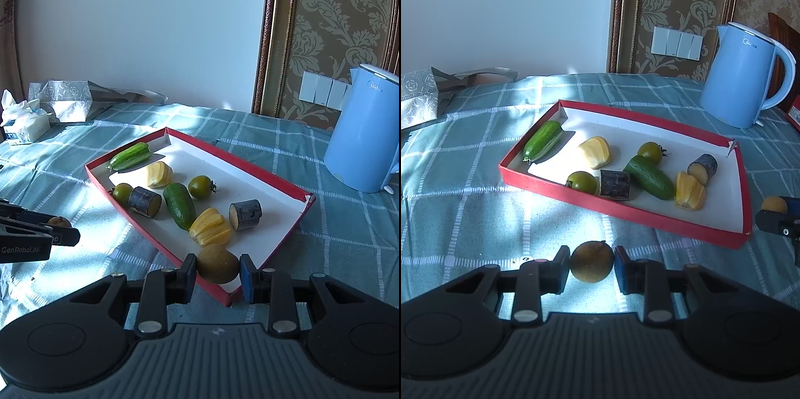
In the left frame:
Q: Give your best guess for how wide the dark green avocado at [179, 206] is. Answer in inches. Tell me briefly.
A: Best guess: 1.3 in.
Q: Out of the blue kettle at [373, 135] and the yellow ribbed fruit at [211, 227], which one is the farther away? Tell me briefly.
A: The blue kettle.
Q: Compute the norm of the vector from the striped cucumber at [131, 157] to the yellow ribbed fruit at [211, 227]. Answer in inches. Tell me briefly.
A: roughly 8.0 in
